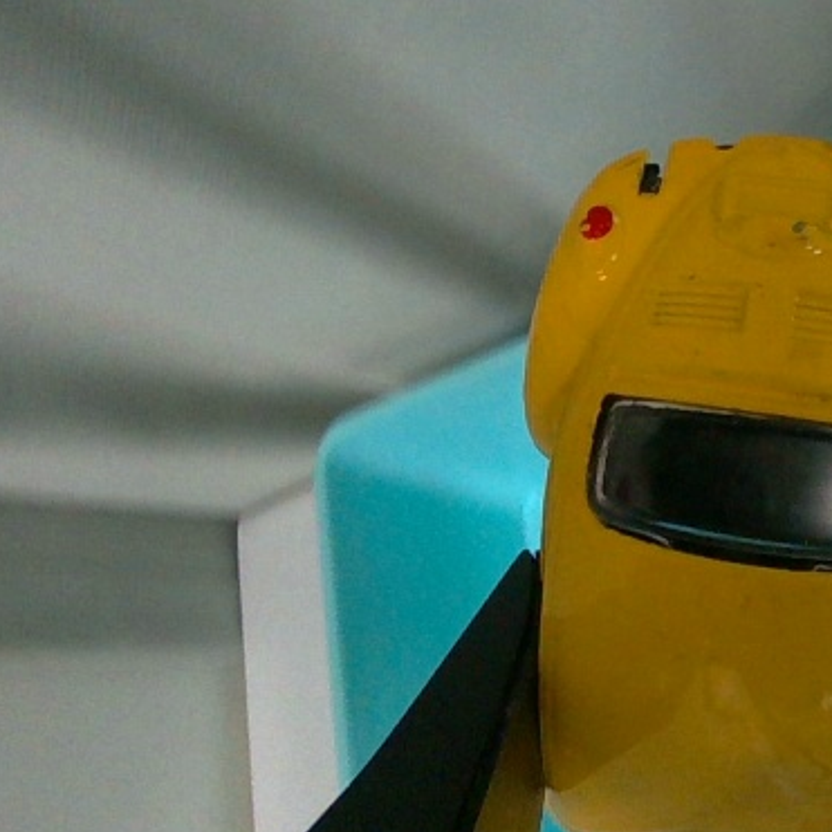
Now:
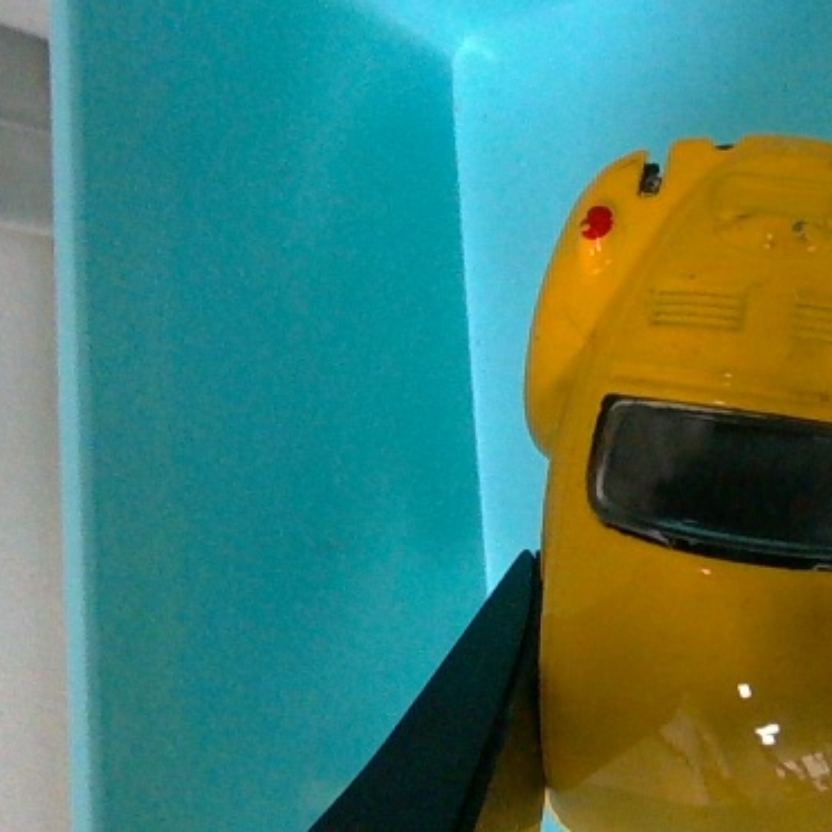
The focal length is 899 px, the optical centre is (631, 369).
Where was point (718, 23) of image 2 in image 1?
hidden
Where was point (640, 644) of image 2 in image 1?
moved
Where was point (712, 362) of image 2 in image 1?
moved
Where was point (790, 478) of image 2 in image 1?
moved
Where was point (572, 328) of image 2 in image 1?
moved
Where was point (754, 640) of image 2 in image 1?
moved
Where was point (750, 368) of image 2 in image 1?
moved
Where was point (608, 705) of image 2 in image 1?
moved
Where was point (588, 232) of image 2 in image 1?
moved
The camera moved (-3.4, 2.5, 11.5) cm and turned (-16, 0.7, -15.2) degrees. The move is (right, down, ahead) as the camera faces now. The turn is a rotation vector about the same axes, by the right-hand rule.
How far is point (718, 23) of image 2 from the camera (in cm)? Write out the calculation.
In image 1: hidden, so can't triangulate
Estimated depth ≈ 20.8 cm
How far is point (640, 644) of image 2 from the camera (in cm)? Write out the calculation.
In image 1: it moved, so can't triangulate
Estimated depth ≈ 7.6 cm
